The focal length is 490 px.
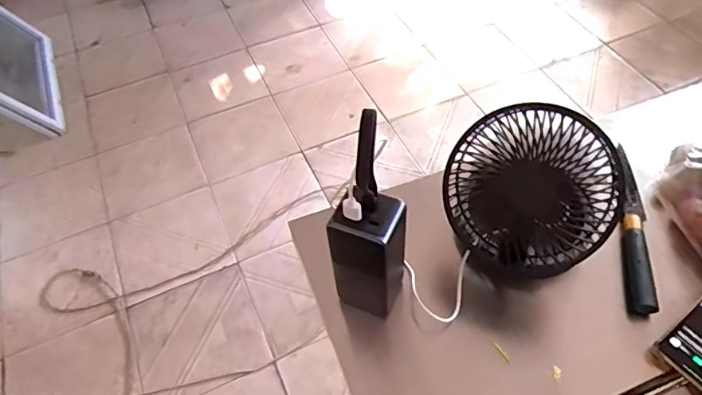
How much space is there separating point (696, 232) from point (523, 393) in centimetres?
25.5

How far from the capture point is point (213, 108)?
1822mm

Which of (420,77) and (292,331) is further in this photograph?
(420,77)

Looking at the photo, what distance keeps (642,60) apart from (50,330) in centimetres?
200.0

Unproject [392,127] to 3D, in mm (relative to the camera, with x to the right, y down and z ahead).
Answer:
(140, -235, 1656)

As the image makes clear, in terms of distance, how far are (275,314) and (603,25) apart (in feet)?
5.744

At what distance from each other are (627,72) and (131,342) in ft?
5.818

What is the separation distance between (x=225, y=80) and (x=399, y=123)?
69.7 centimetres

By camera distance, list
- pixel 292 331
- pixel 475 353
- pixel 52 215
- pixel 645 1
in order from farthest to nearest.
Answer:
pixel 645 1 > pixel 52 215 > pixel 292 331 > pixel 475 353

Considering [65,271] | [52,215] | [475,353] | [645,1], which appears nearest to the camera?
[475,353]

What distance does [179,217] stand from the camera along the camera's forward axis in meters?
1.493

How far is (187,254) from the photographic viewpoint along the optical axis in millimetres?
1406

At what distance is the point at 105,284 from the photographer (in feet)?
4.460

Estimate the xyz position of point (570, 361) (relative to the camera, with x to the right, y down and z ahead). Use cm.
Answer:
(20.1, 15.1, 43.9)

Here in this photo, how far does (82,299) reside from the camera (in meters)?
1.344

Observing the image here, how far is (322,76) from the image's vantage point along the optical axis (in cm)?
184.8

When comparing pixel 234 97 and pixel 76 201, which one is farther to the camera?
pixel 234 97

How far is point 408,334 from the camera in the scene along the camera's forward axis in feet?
1.590

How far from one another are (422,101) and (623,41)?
2.753 feet

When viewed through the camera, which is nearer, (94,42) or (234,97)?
(234,97)

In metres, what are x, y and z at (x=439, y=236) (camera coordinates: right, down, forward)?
(0.104, 0.046, 0.574)

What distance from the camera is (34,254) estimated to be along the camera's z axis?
1429 millimetres

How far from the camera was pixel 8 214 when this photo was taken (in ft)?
5.085
